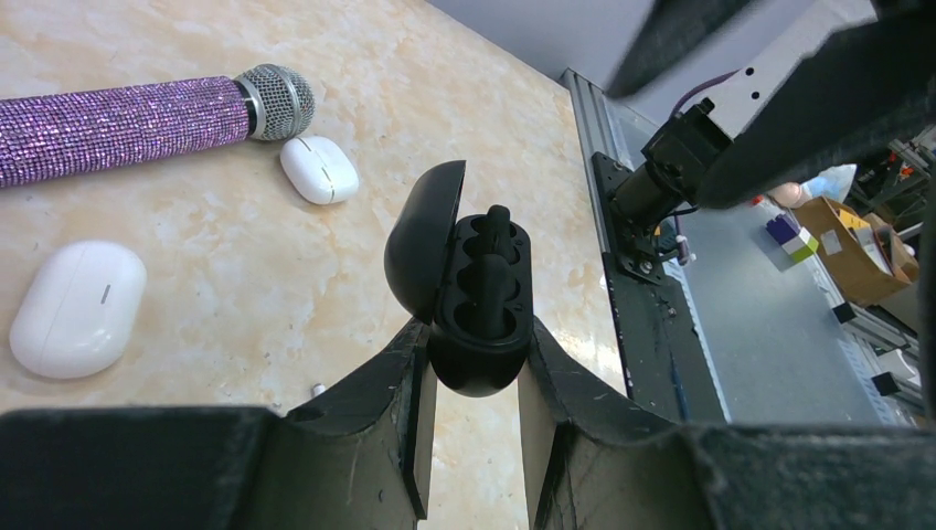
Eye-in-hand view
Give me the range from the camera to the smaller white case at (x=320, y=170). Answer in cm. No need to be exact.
About 32 cm
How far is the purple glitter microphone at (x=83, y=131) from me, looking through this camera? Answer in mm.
About 235 mm
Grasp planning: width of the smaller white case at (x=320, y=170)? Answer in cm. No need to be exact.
About 4 cm
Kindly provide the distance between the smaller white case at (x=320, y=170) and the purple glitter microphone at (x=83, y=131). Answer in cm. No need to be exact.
About 13 cm
